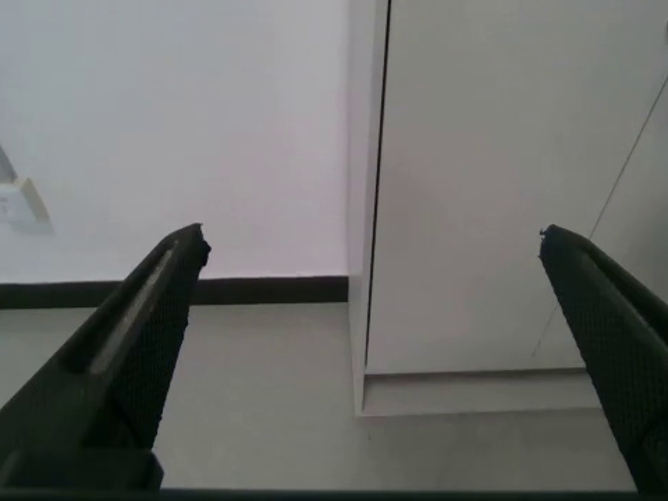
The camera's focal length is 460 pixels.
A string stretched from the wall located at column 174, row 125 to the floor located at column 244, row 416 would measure 42.1 cm.
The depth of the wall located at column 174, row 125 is 60.4 cm.
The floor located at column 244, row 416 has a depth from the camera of 66.8 cm.
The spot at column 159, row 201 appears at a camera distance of 67.3 cm.
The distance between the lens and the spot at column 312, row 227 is 71.6 cm.
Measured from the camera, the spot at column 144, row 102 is 58.3 cm away.
